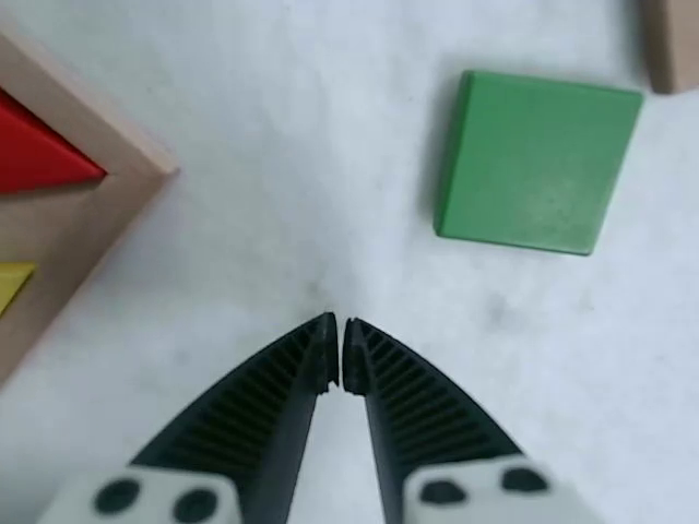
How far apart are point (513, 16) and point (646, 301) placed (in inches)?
3.02

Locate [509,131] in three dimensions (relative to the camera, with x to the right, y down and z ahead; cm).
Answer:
(2.9, -2.6, 10.0)

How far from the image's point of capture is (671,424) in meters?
0.140

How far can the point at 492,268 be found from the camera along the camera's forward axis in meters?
0.122

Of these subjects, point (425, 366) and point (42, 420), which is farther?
point (42, 420)

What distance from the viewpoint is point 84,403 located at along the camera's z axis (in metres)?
0.137

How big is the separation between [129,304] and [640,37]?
13.2 centimetres

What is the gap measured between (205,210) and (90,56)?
3.9 cm

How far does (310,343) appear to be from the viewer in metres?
0.112

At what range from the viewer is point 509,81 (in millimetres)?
96

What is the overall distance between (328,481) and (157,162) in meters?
0.102

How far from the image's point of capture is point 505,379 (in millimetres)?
134

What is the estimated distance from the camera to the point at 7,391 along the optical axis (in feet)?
0.446

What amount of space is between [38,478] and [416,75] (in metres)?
0.157

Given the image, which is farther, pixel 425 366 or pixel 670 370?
pixel 670 370

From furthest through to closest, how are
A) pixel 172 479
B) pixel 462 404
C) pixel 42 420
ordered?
pixel 42 420, pixel 462 404, pixel 172 479

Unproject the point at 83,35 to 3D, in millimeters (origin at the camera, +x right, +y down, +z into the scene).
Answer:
(-58, -47, 103)

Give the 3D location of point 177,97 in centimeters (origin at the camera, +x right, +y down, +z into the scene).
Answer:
(-4.0, -3.6, 10.7)

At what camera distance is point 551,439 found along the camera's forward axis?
14.1cm

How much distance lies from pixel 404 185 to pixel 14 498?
15.3 cm

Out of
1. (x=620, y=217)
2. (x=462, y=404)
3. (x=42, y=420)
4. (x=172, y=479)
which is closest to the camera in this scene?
(x=172, y=479)

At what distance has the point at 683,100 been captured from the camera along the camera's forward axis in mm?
108

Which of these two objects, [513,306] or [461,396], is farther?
[513,306]
